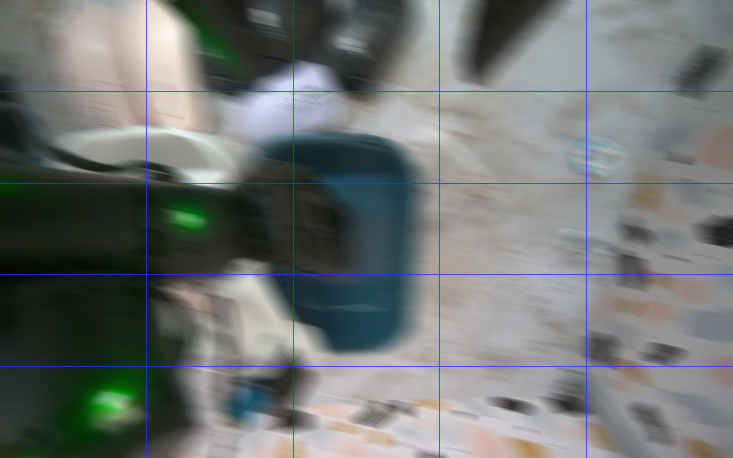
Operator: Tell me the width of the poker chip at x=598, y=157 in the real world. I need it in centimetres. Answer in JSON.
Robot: {"value_cm": 4.5}
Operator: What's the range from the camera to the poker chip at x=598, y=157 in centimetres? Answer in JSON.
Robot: {"value_cm": 29.6}
